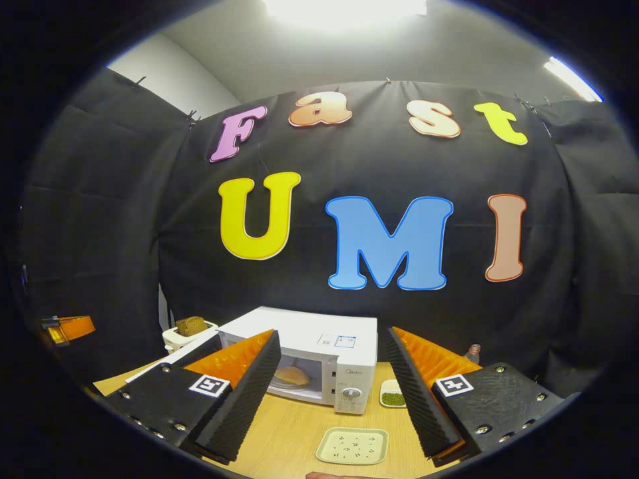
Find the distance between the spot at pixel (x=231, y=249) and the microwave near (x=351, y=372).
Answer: Close to 24.0 in.
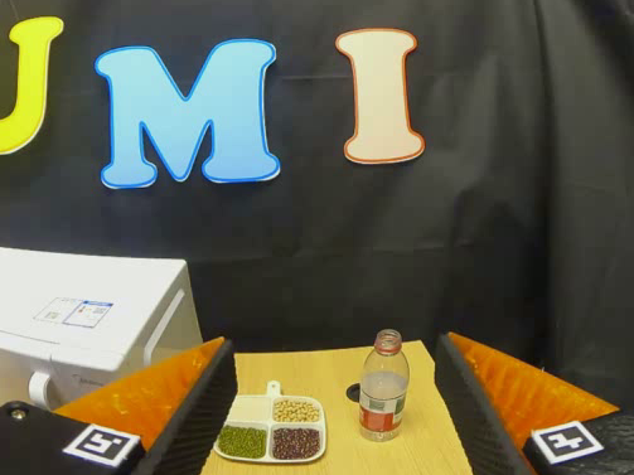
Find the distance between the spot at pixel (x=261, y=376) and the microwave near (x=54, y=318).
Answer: Close to 15.5 in.
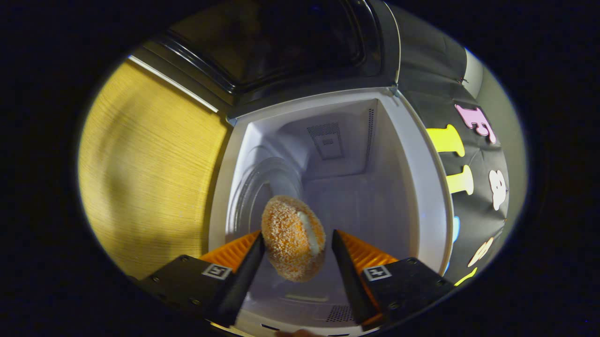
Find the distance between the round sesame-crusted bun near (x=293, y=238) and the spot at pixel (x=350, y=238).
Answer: Close to 2.0 in.
